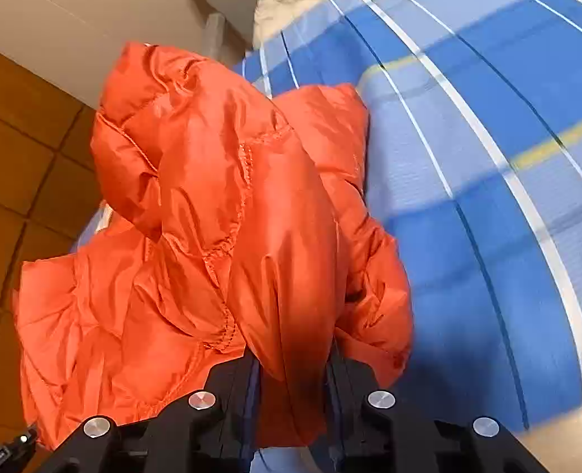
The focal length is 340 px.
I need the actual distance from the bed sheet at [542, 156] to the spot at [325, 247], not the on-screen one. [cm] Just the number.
15.5

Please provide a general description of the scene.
A dark gripper with round metal studs reaches towards a glossy, reddish-orange padded item lying on a blue checked fabric with white and yellow lines. A brown surface divided by dark lines is visible along the left side.

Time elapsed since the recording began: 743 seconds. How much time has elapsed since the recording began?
A total of 743 seconds has elapsed since the recording began.

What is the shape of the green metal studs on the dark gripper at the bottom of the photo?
They are silver, not green, and round.

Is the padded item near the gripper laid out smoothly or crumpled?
The padded item is crumpled and bunched up.

